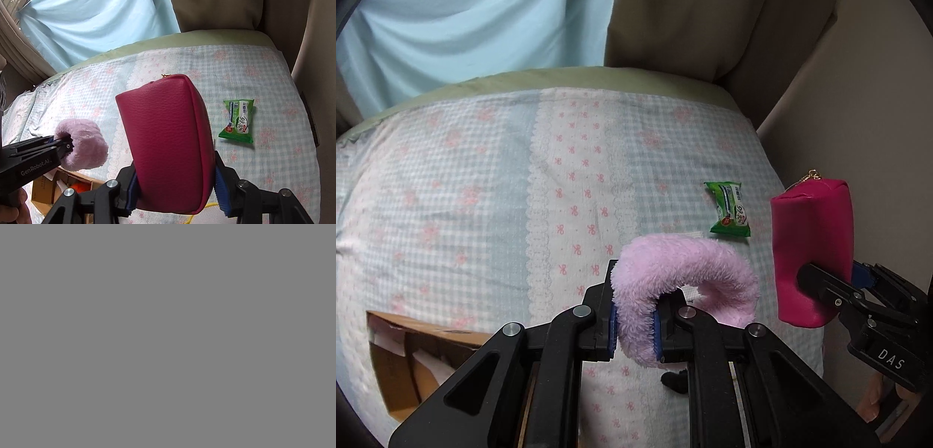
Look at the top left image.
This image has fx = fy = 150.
**Please work out how wide the magenta pouch at 171,142 is. Tell me briefly.**
My estimate is 2.0 inches.

**Measure the straight-line distance from the green wet-wipe pack at 238,121 to the blue curtain at 97,4. Tell me briefly.**
It comes to 37.9 inches.

**Q: distance between the checked bedspread at 274,157 and the magenta pouch at 171,142? Tell me briefly.**
Best guess: 11.7 inches.

